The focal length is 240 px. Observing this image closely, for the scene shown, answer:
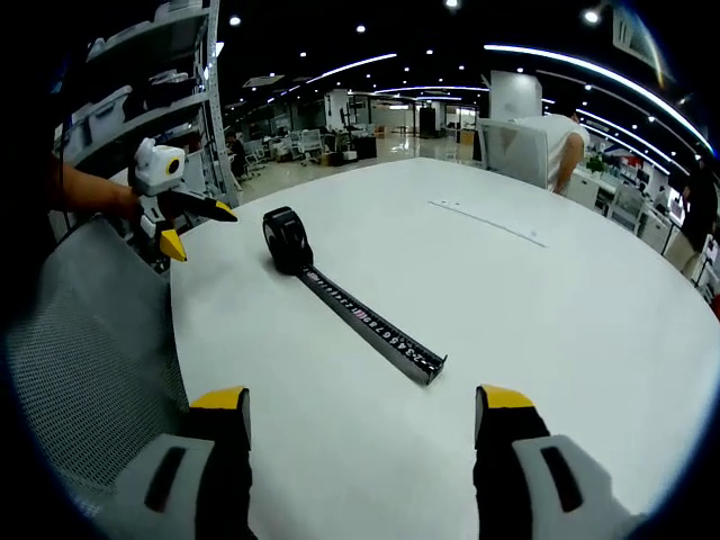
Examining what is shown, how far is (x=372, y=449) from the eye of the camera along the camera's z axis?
0.496 ft

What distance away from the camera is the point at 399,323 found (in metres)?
0.26

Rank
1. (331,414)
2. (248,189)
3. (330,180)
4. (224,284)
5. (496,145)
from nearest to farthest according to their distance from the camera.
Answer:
(331,414), (224,284), (330,180), (496,145), (248,189)

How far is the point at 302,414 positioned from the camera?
17.7 centimetres

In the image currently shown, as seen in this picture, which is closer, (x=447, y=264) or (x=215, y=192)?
(x=447, y=264)

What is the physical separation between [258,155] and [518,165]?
5.54 m

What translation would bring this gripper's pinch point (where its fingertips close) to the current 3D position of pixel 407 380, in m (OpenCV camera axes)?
(0.035, 0.032, 0.075)

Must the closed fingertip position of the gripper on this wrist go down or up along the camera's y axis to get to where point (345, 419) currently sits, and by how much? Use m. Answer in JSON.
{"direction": "down", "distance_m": 0.056}

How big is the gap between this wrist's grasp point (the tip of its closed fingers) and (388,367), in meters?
0.09

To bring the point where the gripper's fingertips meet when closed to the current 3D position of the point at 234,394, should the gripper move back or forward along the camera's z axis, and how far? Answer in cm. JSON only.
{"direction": "back", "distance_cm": 3.4}

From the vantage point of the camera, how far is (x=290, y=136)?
4692 mm

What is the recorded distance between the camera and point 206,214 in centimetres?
29.8

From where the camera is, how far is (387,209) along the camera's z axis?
514 millimetres

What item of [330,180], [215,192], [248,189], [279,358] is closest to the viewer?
[279,358]

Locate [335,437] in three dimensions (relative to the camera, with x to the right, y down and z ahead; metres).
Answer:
(-0.023, 0.129, 0.161)

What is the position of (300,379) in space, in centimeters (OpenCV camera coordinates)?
(-6.0, 9.6, 20.5)

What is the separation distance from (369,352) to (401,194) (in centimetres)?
48.2

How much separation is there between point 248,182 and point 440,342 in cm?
491.0

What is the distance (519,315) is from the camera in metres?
0.25

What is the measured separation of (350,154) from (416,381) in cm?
490.7

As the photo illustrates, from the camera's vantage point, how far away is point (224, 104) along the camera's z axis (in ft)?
13.49

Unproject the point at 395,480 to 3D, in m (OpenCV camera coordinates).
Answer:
(0.023, 0.151, 0.128)

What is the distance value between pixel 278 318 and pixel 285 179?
13.636 ft

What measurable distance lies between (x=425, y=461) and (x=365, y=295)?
0.665ft

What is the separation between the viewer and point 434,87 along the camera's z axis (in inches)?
183.88

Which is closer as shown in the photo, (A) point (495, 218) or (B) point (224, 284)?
(B) point (224, 284)

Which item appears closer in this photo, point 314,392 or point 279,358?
point 314,392
